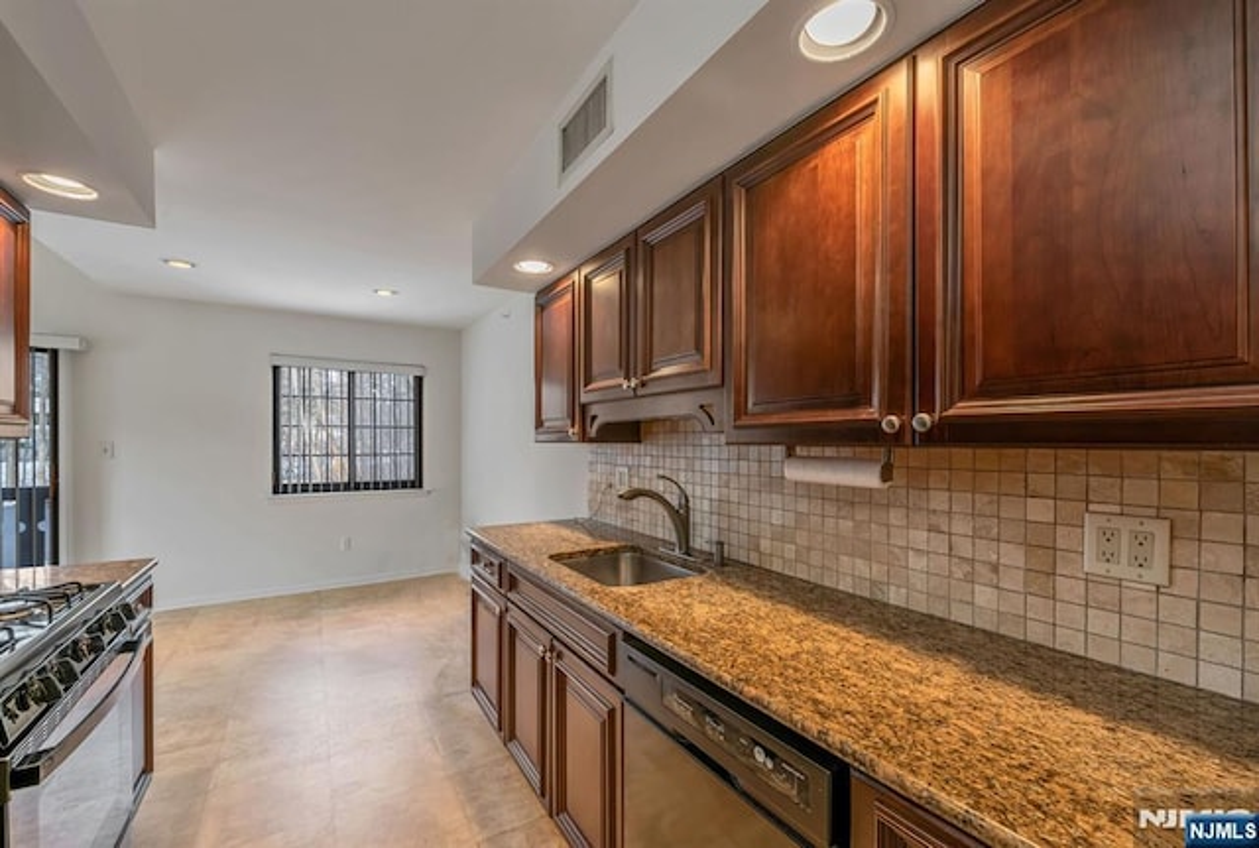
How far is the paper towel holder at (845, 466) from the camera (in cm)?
129.0
